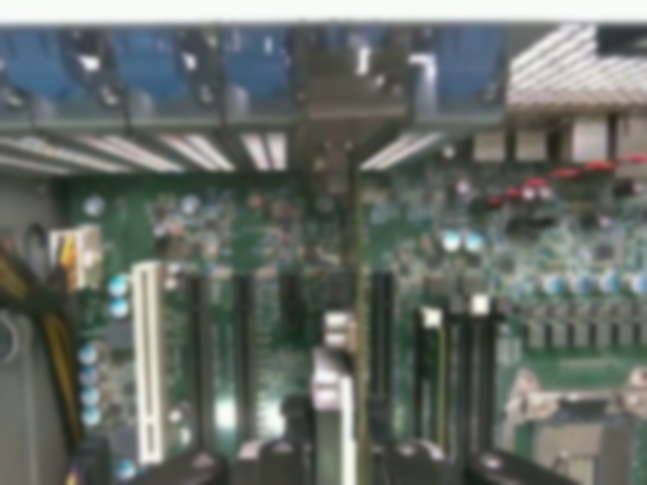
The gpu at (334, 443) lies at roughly 13.9 cm from the camera.
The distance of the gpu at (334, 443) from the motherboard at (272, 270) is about 9.1 cm.
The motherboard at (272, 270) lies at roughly 21.3 cm from the camera.
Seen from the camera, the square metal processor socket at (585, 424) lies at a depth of 22.5 cm.
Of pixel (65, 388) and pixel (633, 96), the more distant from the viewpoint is pixel (65, 388).
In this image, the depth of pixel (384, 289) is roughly 21.3 cm.
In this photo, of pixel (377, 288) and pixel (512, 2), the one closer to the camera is pixel (512, 2).
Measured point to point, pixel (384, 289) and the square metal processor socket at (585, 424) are 11.5 cm apart.
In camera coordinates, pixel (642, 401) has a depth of 22.2 cm.
